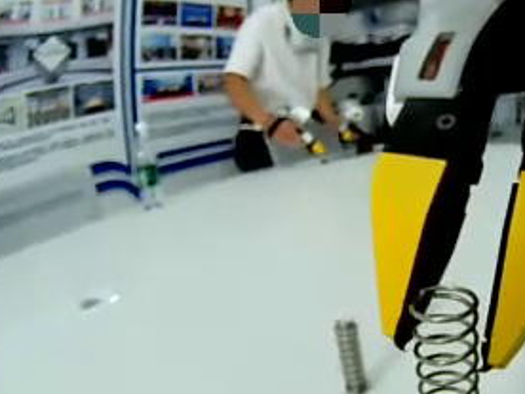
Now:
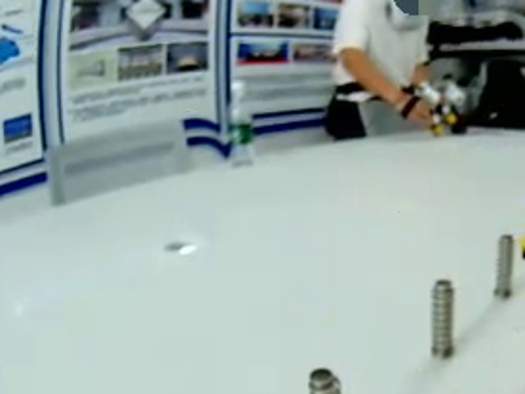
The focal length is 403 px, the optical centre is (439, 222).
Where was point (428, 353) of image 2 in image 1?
[343, 391]
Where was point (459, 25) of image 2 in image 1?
[360, 43]
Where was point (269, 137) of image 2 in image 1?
[175, 176]
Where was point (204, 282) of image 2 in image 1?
[119, 339]
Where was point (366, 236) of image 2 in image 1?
[273, 273]
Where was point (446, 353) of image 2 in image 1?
[360, 388]
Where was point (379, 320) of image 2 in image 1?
[290, 361]
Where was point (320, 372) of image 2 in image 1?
out of view
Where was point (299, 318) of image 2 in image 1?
[212, 368]
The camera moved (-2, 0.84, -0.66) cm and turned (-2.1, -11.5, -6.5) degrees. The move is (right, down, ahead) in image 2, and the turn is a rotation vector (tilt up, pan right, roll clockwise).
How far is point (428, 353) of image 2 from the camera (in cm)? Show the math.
Match in image 1: (343, 391)
Lens distortion: too large to triangulate
Estimated depth ≈ 28.6 cm
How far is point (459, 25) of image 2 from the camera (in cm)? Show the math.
Match in image 1: (360, 43)
Lens distortion: too large to triangulate
Estimated depth ≈ 234.9 cm
